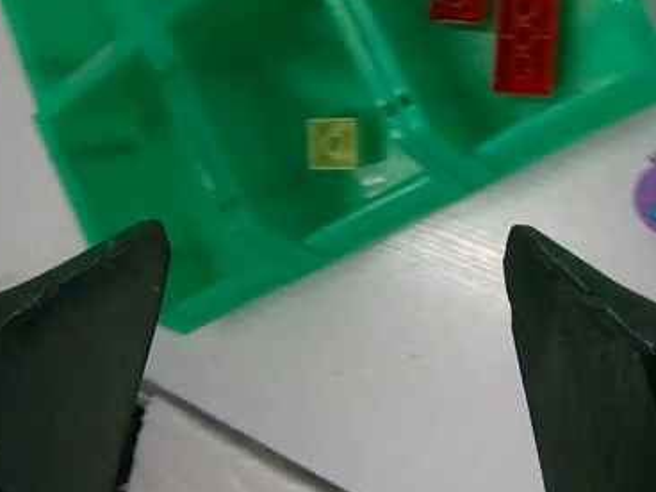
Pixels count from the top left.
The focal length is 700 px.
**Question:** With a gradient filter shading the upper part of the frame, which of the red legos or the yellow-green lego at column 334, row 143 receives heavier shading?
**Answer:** the red legos

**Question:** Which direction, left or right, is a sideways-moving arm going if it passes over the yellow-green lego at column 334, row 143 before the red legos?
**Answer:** right

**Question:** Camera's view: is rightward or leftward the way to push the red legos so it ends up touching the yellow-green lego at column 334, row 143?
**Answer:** leftward

